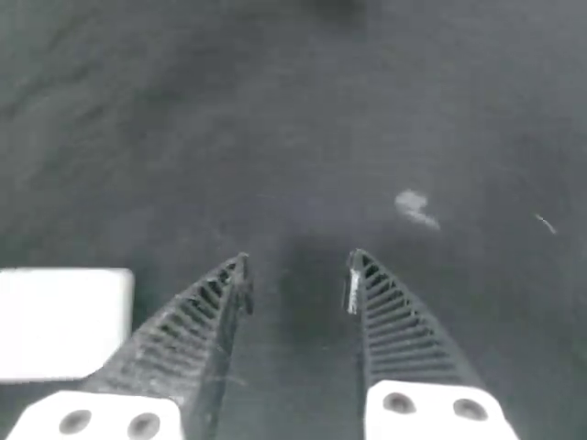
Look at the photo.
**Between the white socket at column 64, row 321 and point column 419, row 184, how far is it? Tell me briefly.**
Approximately 13 centimetres.

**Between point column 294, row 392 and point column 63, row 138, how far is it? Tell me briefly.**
Approximately 12 centimetres.

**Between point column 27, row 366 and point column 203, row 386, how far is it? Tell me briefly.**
Approximately 8 centimetres.

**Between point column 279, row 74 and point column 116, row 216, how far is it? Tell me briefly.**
Approximately 8 centimetres.

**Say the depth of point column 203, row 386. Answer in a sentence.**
Point column 203, row 386 sits about 8 centimetres away.

